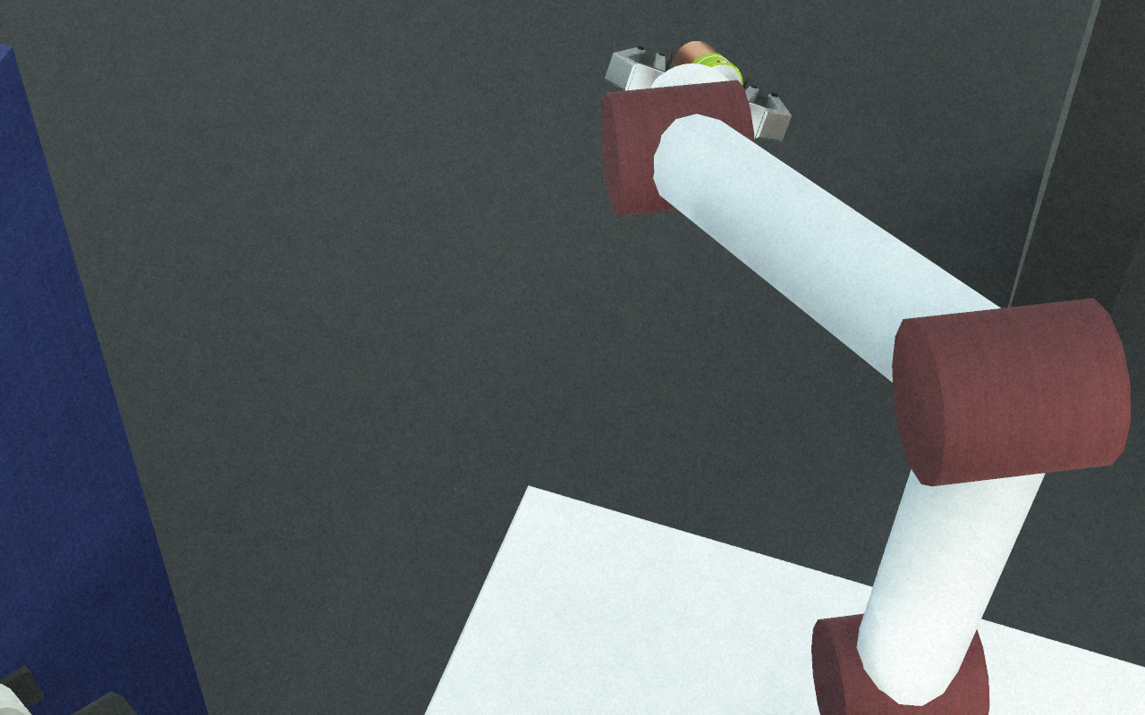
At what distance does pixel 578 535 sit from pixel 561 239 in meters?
1.271

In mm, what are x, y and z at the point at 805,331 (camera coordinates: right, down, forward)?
(304, -34, 2392)

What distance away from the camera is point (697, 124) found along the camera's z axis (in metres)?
0.986

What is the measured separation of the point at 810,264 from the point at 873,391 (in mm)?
1513

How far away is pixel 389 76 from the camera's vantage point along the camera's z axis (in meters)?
2.697

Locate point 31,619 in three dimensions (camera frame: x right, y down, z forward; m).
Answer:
(-0.403, 0.196, 1.366)

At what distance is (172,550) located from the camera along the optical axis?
2.165 m

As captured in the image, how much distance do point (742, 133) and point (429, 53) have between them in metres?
1.789

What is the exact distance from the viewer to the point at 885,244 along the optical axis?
82.2cm

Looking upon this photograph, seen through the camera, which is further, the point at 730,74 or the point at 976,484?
the point at 730,74

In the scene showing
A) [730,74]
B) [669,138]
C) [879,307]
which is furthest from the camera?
[730,74]

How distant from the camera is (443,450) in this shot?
2.262 meters

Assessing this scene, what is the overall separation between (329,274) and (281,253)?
7.8cm

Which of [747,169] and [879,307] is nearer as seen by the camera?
[879,307]

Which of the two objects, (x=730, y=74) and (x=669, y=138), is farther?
(x=730, y=74)

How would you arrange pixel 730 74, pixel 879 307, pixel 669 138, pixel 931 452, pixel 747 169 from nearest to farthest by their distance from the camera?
pixel 931 452, pixel 879 307, pixel 747 169, pixel 669 138, pixel 730 74

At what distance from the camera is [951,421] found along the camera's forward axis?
2.327 feet

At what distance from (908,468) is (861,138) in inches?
22.96

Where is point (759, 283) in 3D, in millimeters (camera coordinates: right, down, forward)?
(249, -98, 2444)

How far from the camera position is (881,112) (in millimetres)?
2659

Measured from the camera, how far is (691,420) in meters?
2.296

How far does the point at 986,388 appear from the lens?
71.0 cm

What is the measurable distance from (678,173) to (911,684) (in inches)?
11.36
